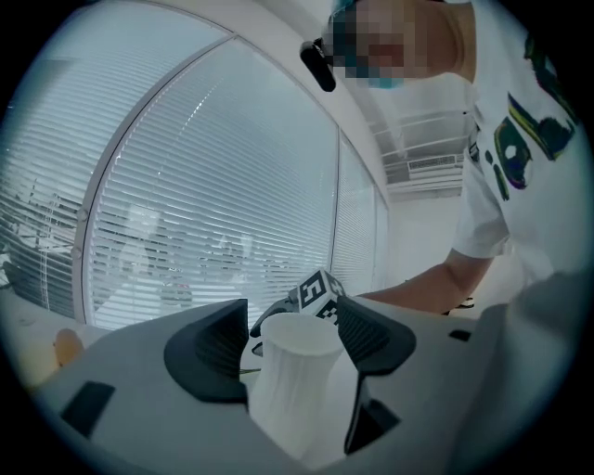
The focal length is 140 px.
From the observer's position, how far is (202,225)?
0.400 metres

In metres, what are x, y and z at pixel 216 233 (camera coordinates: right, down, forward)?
(-0.272, -0.007, 0.433)

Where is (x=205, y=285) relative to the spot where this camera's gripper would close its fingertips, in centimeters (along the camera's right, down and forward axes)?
(-31.1, 11.2, 28.9)

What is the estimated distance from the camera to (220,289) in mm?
434

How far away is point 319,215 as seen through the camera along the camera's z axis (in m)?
0.838

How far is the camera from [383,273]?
7.410 ft

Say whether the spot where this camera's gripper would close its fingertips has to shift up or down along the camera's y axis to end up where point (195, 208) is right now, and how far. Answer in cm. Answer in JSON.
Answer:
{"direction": "up", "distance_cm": 13.9}

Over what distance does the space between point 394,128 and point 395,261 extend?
2.584 metres

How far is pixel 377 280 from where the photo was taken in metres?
1.898

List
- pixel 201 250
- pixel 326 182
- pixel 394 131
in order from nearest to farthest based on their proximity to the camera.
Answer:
1. pixel 201 250
2. pixel 326 182
3. pixel 394 131

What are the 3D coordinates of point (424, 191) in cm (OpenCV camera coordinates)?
(287.9, -99.6, 244.8)

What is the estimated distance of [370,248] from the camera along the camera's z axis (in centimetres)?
160.9

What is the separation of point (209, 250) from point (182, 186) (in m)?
0.225

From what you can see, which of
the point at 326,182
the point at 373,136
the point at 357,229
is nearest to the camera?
the point at 326,182

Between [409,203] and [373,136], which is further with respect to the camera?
[409,203]

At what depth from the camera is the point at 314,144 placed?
0.830 metres

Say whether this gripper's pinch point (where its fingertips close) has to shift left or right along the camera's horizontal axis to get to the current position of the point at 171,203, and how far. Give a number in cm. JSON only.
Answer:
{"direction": "left", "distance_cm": 38.3}

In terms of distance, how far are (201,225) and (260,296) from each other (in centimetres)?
35.6

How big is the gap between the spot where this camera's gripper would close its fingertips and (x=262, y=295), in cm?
51.0

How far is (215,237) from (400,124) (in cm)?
311.6

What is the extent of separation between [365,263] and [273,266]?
3.960ft

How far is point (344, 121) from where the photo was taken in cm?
122.1

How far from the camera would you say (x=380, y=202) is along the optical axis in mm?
2093

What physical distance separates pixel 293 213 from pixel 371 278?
60.93 inches

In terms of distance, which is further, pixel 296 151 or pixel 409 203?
pixel 409 203

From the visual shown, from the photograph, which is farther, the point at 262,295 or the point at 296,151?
the point at 296,151

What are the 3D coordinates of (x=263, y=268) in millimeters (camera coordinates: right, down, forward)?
(-142, 138, 561)
